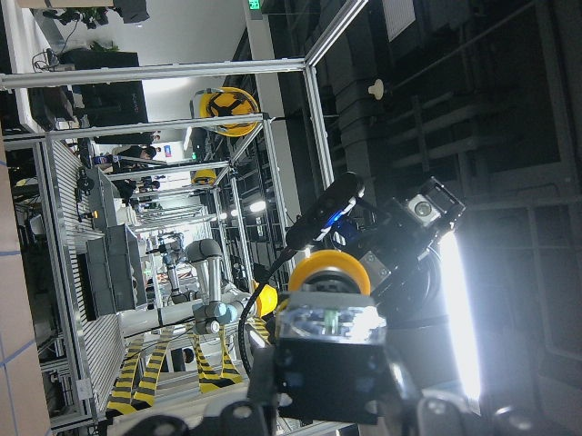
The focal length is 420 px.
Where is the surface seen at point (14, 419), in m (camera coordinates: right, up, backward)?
(-0.591, -0.423, -0.886)

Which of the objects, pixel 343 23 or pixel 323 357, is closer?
pixel 323 357

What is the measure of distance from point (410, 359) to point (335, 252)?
339 mm

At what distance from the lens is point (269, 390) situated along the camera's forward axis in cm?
12.6

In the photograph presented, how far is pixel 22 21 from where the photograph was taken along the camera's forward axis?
73.93 inches

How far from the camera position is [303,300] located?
15.4cm

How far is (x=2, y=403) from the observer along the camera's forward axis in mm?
846

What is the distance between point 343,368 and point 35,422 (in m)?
1.153

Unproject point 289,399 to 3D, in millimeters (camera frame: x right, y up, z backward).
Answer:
(-1, -60, -140)

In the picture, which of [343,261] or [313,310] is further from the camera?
[343,261]

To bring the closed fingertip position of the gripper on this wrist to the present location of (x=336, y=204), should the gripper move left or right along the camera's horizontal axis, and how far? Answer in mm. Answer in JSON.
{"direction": "right", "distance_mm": 25}

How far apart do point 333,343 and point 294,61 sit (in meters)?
1.413

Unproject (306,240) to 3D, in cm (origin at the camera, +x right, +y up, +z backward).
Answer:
(1.2, -1.8, -36.4)

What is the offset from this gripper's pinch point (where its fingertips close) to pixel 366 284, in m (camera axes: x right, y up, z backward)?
(0.022, 0.027, -0.035)

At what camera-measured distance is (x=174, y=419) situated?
109mm

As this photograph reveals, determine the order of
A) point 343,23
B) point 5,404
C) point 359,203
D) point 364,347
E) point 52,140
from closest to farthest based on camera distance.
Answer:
point 364,347 → point 359,203 → point 5,404 → point 343,23 → point 52,140

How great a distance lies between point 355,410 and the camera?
5.45 inches

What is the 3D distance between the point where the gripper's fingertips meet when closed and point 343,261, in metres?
0.053

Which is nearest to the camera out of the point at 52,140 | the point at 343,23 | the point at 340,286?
the point at 340,286

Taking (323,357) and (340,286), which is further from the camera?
(340,286)

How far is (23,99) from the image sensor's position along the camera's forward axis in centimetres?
168.4

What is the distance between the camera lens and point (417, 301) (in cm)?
31.8

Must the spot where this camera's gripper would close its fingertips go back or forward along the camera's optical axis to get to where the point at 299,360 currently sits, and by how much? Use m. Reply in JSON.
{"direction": "back", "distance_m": 0.024}

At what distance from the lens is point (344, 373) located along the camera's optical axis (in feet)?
0.448

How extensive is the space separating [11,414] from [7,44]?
1422mm

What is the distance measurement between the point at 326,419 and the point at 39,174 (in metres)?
1.905

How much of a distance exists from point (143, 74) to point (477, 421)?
147.1 cm
